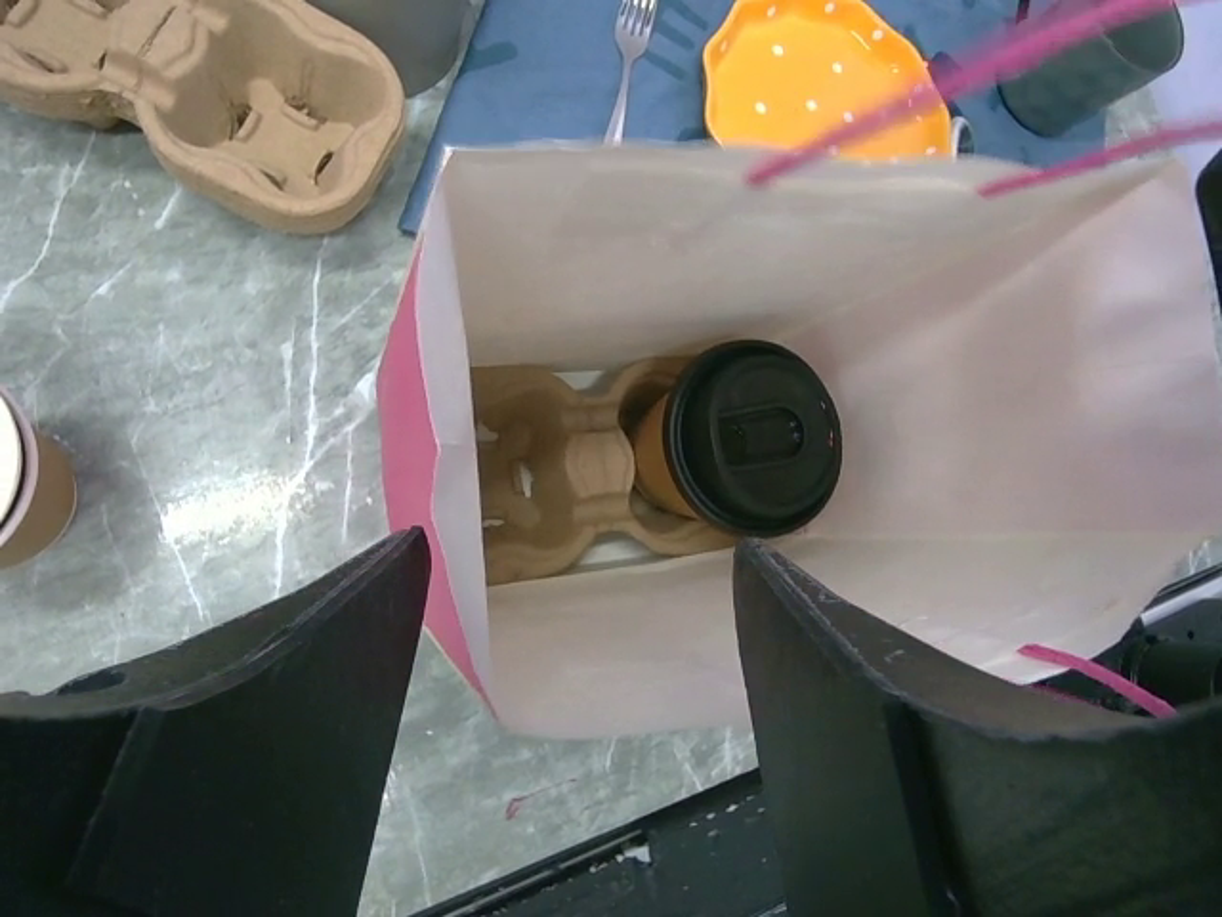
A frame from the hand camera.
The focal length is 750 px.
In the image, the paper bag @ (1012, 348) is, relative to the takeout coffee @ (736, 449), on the right.
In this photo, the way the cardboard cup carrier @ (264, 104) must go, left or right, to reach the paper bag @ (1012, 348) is right.
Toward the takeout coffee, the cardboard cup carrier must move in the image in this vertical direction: down.
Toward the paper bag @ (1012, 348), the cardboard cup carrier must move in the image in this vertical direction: down.
